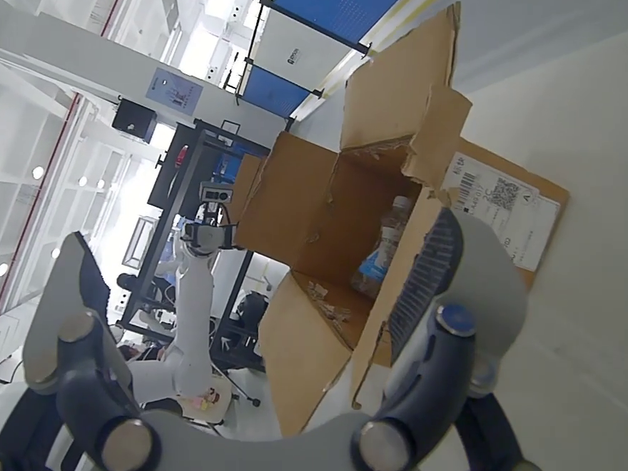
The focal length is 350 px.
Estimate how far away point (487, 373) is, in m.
0.070
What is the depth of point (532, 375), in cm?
31.1
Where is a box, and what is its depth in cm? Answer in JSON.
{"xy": [315, 209], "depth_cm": 62.9}
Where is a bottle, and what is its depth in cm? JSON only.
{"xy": [369, 277], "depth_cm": 56.4}
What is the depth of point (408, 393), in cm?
6.3
